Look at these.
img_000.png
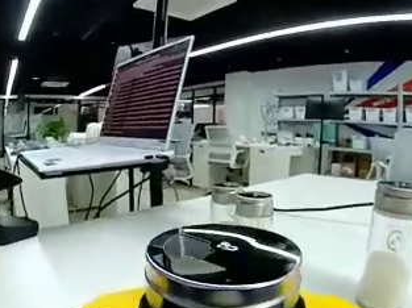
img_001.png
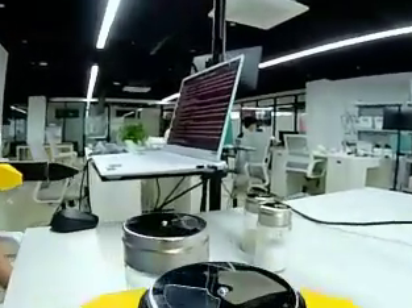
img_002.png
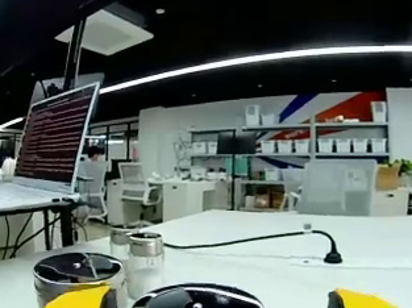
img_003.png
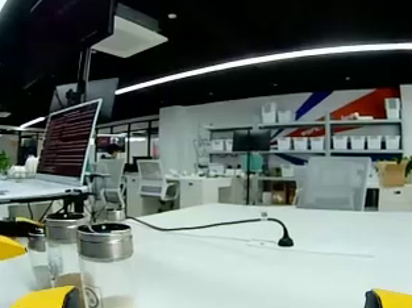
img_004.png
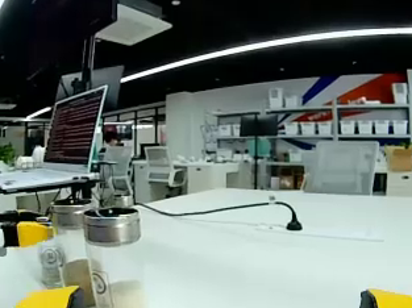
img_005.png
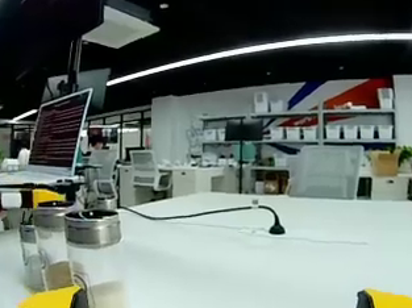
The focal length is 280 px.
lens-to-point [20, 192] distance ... 1.1 feet
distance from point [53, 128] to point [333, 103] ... 16.7 feet
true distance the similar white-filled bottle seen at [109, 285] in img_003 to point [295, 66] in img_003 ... 16.5 feet
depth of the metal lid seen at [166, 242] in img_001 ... 0.5 feet
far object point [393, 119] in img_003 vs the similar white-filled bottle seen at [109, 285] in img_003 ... point [393, 119] in img_003
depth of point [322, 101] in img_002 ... 16.3 feet
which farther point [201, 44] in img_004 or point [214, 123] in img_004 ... point [214, 123] in img_004
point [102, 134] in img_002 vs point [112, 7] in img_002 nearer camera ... point [112, 7] in img_002
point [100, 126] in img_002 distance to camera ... 18.9 feet
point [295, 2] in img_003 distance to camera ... 8.6 feet
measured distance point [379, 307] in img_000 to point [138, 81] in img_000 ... 2.2 feet
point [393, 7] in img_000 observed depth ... 9.1 feet
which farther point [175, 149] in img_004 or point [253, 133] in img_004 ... point [175, 149] in img_004
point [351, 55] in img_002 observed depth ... 12.7 feet
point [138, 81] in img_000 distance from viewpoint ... 2.2 feet
